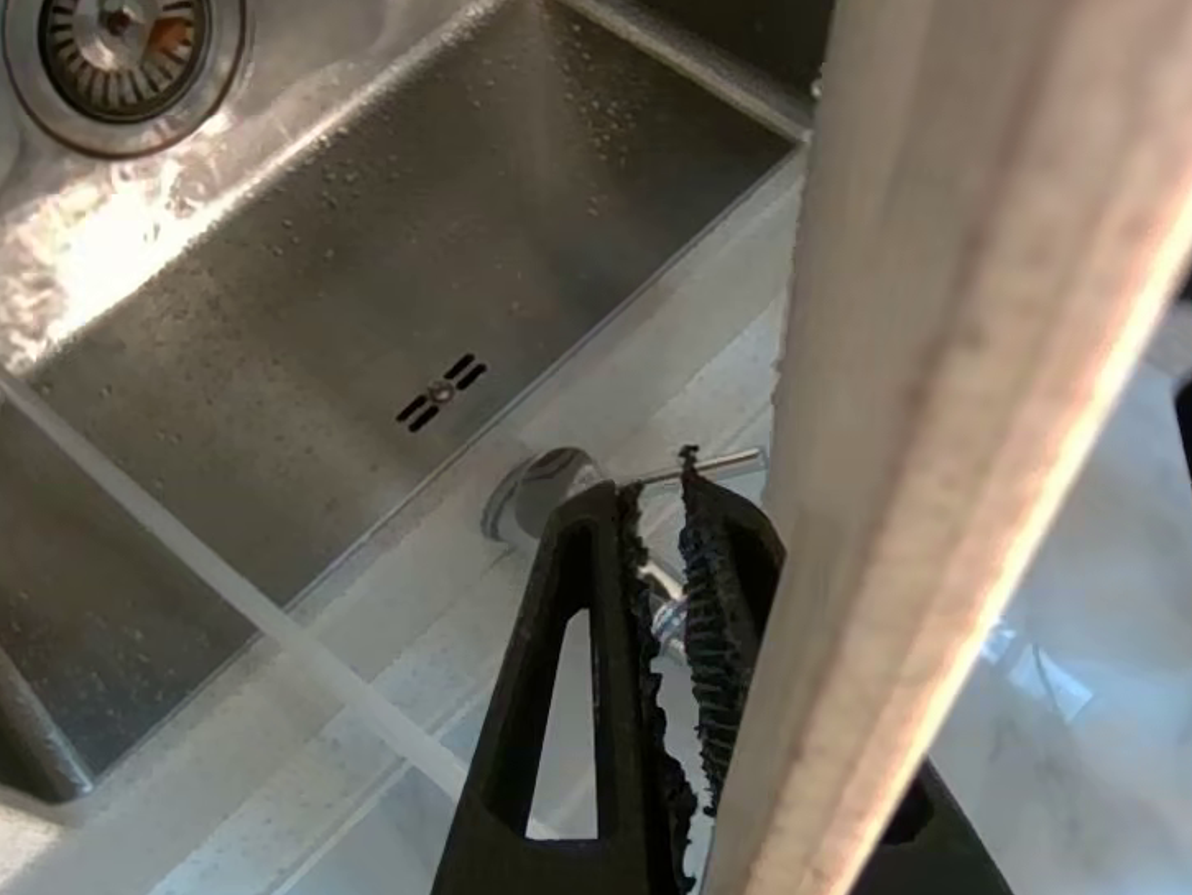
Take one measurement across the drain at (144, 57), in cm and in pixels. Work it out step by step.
Actual size ~ 10.9 cm
Opposite edges: (7, 57), (239, 57)
Size in the image = 239 - 7 = 232 px
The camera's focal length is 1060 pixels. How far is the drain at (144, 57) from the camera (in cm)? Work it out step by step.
Distance = focal length * actual size / size in the image = 1060 * 10.9 / 232 = 49.8 cm
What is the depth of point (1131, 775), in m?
0.520
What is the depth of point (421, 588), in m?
0.530
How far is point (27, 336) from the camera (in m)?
0.528
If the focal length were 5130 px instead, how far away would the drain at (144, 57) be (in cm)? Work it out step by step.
Distance = focal length * actual size / size in the image = 5130 * 10.9 / 232 = 241.0 cm
